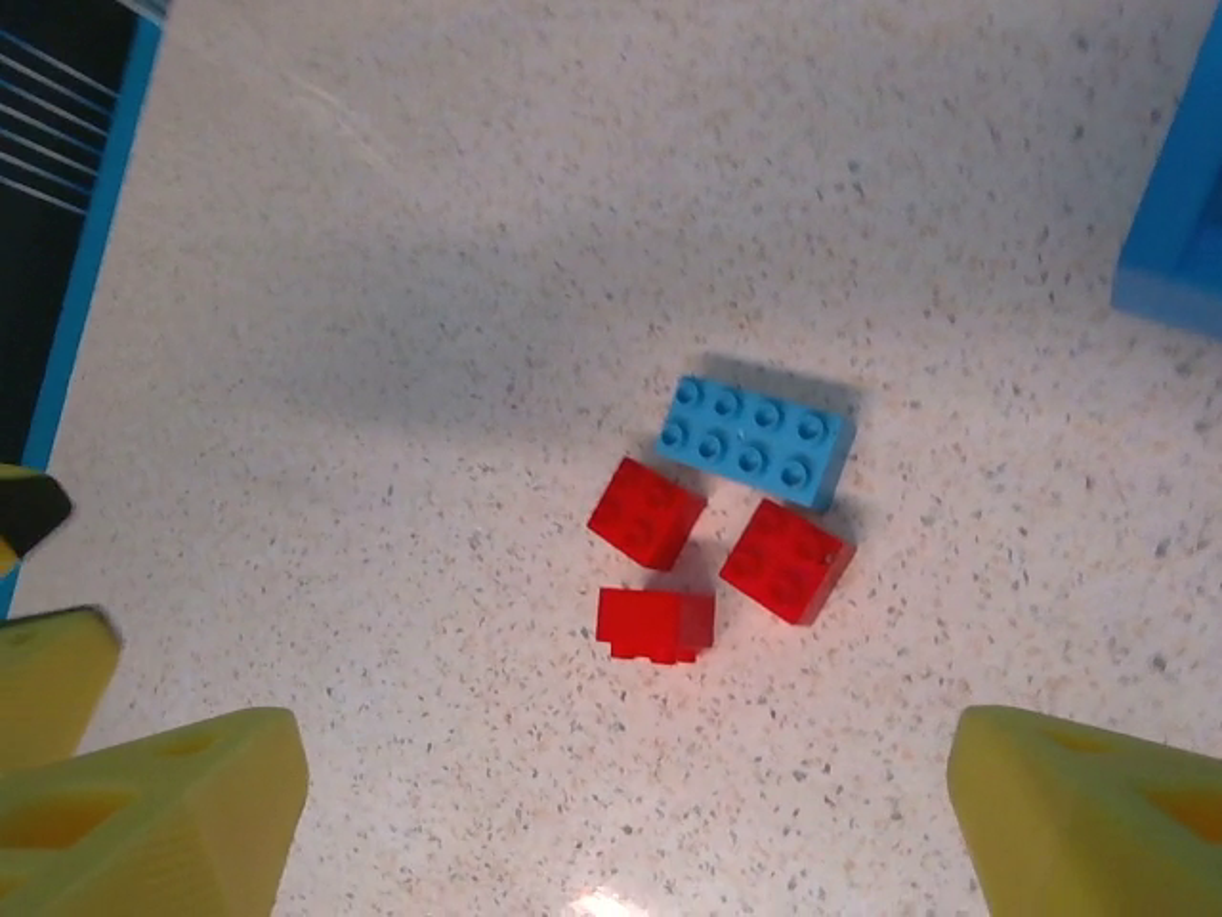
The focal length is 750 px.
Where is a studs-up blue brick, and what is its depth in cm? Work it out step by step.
Position in the image: (778, 447)
Opposite edges: (670, 410), (841, 467)
Size in the image = sqrt((841 - 670)^2 + (467 - 410)^2) = 180 px
Real size: about 6.5 cm
Depth = focal length * real size / size in the image = 750 * 6.5 / 180 = 27.1 cm
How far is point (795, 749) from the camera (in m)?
0.251
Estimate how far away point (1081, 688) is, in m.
0.213
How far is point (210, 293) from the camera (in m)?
0.503
